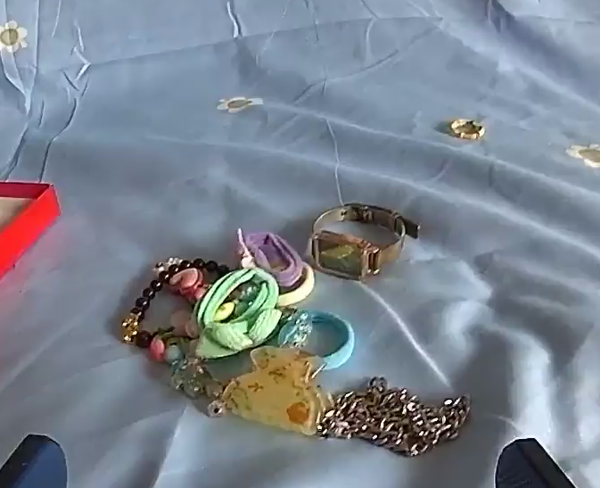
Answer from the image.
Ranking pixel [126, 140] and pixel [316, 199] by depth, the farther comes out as pixel [126, 140].
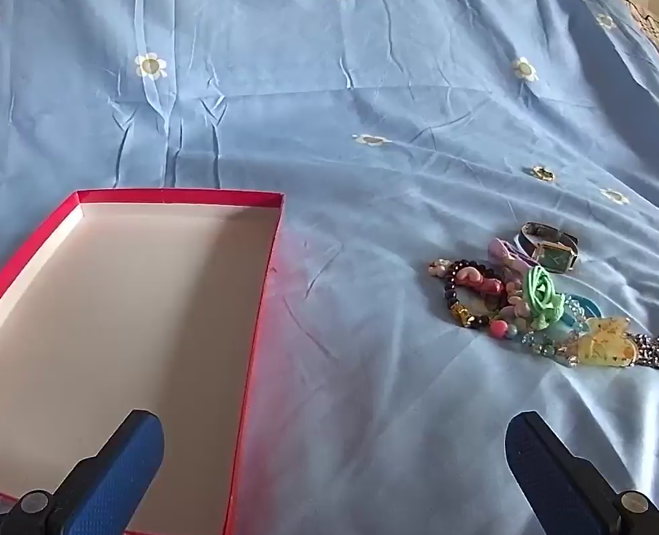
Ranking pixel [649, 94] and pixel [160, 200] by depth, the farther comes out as pixel [649, 94].
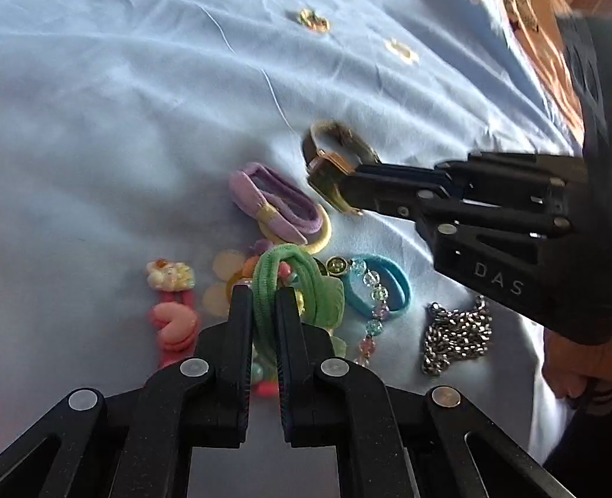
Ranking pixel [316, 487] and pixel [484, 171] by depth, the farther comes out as pixel [484, 171].
